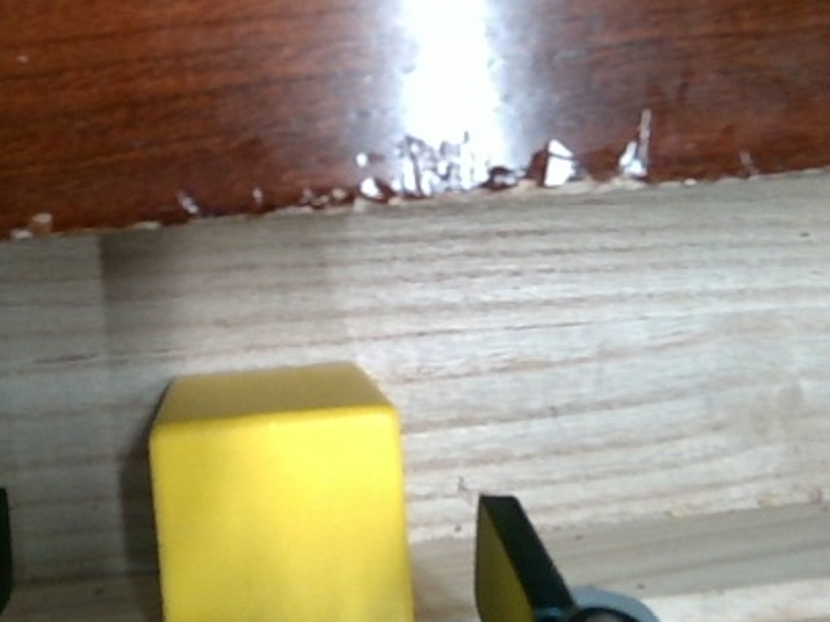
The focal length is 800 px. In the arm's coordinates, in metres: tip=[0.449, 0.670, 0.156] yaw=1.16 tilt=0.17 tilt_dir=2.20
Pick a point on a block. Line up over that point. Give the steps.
Block: at (278, 467)
Where the gripper would land: (250, 514)
Offset right in the picture ~ 0.006 m
Offset up in the picture ~ 0.012 m
Picture right, in the arm's axes = (cos(yaw), sin(yaw)) = (cos(1.16), sin(1.16)) = (0.399, 0.917)
Picture up, in the arm's axes = (-sin(yaw), cos(yaw)) = (-0.917, 0.399)
Move = offset right * picture right + offset up * picture up = 0.006 * (0.399, 0.917) + 0.012 * (-0.917, 0.399) = (-0.009, 0.010) m
New position = tip + move = (0.449, 0.670) + (-0.009, 0.010) = (0.440, 0.680) m
Length of the move = sqrt((-0.009)**2 + 0.010**2) = 0.013 m
Lined up to begin with (within 0.02 m)? 0.013 < 0.02, so yes
